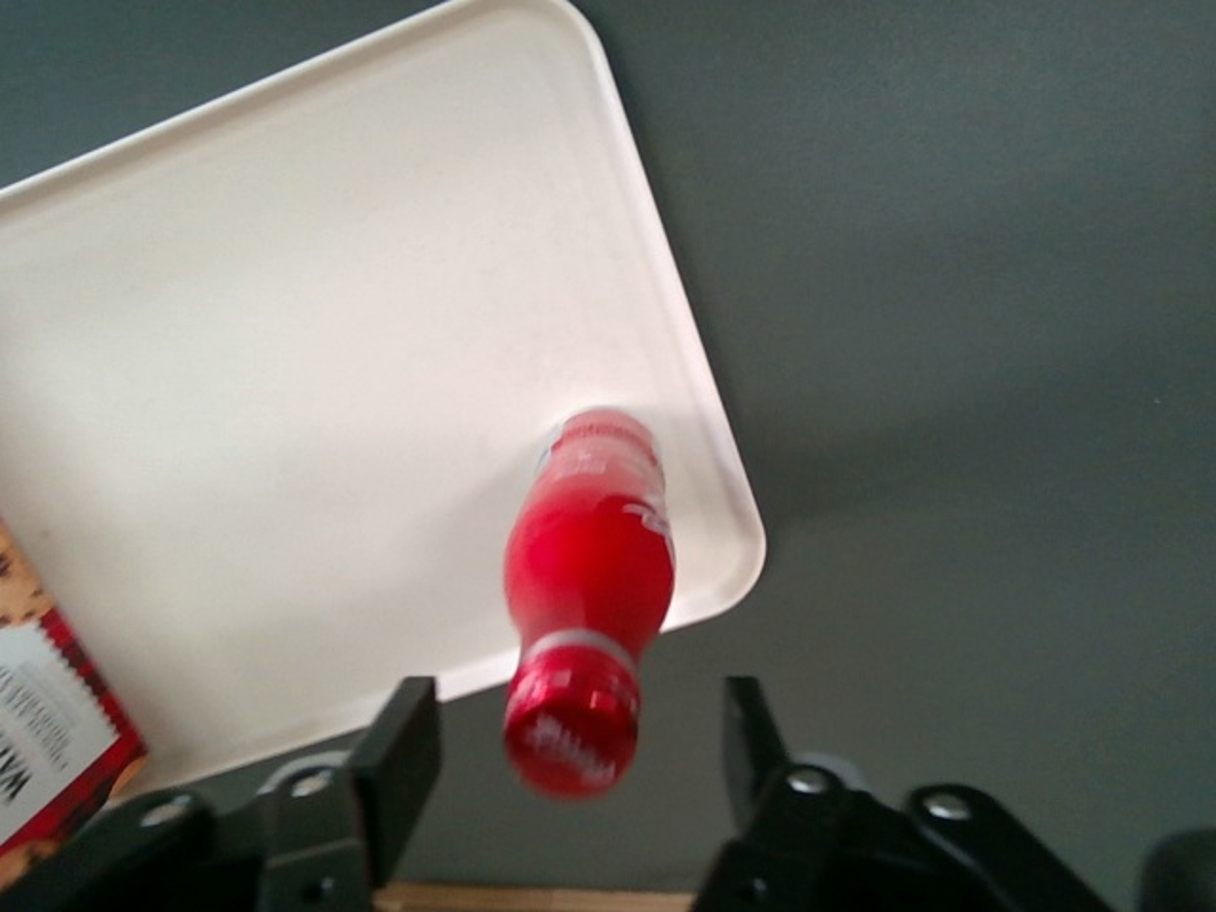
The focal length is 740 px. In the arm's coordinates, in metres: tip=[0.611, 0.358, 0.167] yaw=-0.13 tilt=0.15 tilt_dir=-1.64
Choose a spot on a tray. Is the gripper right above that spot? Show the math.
Tray: pixel (342, 380)
Going straight down, the gripper lands at: (570, 708)
Offset right in the image ≈ -0.104 m
Offset up in the image ≈ 0.042 m
Image right, in the arm's axes = (cos(yaw), sin(yaw)) = (cos(-0.13), sin(-0.13)) = (0.992, -0.130)
Image up, in the arm's axes = (-sin(yaw), cos(yaw)) = (0.130, 0.992)
Move = offset right × image right + offset up × image up = -0.104 × (0.992, -0.130) + 0.042 × (0.130, 0.992) = (-0.098, 0.055) m
New position = tip + move = (0.611, 0.358) + (-0.098, 0.055) = (0.513, 0.413) m
Length of the move = √((-0.098)² + 0.055²) = 0.112 m
Lined up (within 0.02 m)? 0.112 ≥ 0.02, so no
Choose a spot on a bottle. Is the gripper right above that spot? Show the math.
Bottle: pixel (586, 591)
Going straight down, the gripper lands at: (570, 708)
Offset right in the image ≈ 0.003 m
Offset up in the image ≈ 0.011 m
Image right, in the arm's axes = (cos(yaw), sin(yaw)) = (cos(-0.13), sin(-0.13)) = (0.992, -0.130)
Image up, in the arm's axes = (-sin(yaw), cos(yaw)) = (0.130, 0.992)
Move = offset right × image right + offset up × image up = 0.003 × (0.992, -0.130) + 0.011 × (0.130, 0.992) = (0.004, 0.011) m
New position = tip + move = (0.611, 0.358) + (0.004, 0.011) = (0.615, 0.369) m
Length of the move = √(0.004² + 0.011²) = 0.012 m
Lined up (within 0.02 m)? 0.012 < 0.02, so yes
